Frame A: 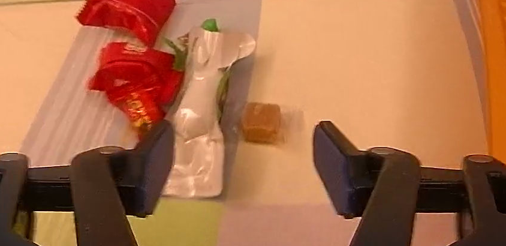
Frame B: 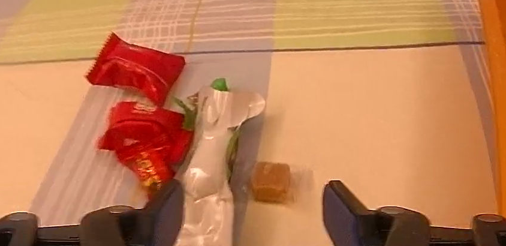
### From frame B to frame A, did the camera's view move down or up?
down

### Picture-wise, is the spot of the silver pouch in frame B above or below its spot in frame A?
below

